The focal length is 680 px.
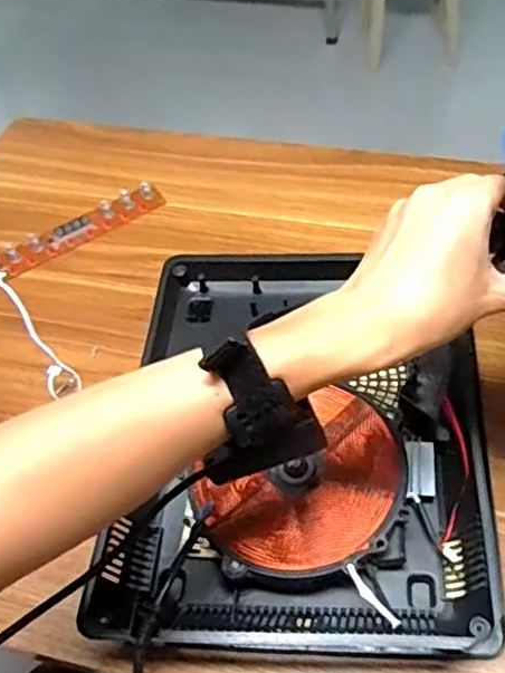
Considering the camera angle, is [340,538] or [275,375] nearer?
[275,375]

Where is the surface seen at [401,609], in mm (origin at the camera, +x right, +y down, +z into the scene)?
(102, 188, 454)

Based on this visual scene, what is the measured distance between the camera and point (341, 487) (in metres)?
0.482

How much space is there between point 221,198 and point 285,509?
41.5 cm

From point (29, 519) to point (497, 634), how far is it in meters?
0.327

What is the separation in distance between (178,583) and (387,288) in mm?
278

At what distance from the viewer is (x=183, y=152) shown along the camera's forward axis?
0.838 meters

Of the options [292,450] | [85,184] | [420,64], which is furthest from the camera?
[420,64]

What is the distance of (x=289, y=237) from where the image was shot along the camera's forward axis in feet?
2.427

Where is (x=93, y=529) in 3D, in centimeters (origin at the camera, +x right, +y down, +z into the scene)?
(-7.4, 9.1, 32.5)

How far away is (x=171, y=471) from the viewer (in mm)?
333

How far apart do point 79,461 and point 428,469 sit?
28.8cm

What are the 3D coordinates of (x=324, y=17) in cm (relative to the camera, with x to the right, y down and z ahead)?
(25.9, -113.3, 239.6)

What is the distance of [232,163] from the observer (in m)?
0.816

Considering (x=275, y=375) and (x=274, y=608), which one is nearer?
(x=275, y=375)

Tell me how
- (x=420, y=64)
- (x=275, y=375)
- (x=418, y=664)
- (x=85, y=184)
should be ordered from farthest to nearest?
1. (x=420, y=64)
2. (x=85, y=184)
3. (x=418, y=664)
4. (x=275, y=375)

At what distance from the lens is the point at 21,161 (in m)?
0.842

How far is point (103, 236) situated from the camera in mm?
758

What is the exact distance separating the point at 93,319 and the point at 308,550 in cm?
34.6

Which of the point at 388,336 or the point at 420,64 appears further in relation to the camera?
the point at 420,64

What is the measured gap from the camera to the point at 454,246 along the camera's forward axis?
0.350 metres

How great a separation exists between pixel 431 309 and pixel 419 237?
4.2 centimetres

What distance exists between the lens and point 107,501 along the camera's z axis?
322mm
